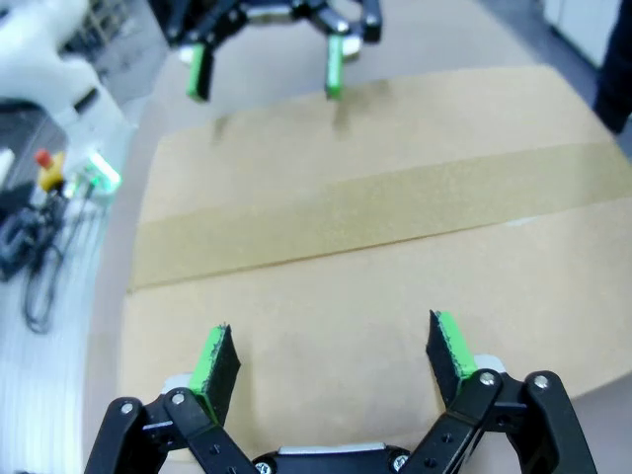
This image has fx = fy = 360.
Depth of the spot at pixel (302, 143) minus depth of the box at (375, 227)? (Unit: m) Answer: 0.044
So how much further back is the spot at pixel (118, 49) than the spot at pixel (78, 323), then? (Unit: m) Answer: 2.382
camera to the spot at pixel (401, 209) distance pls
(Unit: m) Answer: 0.190
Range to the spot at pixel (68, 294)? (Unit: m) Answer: 0.530
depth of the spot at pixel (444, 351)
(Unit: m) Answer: 0.113
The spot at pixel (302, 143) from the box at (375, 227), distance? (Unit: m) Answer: 0.083
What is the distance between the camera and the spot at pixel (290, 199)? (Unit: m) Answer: 0.208
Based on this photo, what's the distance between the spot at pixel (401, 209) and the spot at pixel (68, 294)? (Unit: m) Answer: 0.605
